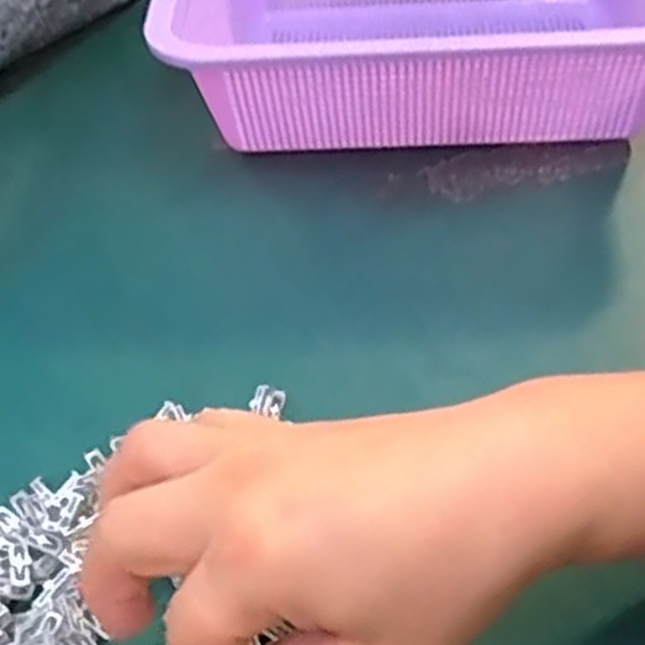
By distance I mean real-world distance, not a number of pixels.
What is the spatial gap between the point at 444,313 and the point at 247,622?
19.7 cm

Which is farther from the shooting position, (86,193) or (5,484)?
(86,193)

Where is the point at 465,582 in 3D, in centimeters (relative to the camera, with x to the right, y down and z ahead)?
(3.3, 6.1, 19.5)

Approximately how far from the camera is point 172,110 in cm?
48.2

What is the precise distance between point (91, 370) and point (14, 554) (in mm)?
98

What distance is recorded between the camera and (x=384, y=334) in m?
0.361

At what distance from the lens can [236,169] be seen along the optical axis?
0.448m

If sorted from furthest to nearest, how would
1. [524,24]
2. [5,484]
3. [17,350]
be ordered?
[524,24], [17,350], [5,484]

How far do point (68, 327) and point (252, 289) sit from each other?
84mm

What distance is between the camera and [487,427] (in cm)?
21.4

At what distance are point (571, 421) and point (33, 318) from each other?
26.4cm

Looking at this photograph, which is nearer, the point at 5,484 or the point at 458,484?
the point at 458,484

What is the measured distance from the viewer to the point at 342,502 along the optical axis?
0.655 ft

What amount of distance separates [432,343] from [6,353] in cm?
18.5

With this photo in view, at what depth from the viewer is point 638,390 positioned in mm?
226

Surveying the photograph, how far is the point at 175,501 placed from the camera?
0.709 ft

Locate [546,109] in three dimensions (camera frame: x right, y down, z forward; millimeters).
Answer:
(108, -101, 422)

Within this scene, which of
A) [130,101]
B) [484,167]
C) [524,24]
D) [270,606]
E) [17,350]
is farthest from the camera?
[524,24]

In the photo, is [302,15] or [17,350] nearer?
[17,350]

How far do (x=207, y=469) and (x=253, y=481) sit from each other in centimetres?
1.5

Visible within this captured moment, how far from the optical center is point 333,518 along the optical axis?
0.197 metres

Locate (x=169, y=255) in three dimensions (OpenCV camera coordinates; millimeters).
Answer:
(-70, -30, 403)

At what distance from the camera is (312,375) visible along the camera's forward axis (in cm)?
35.0
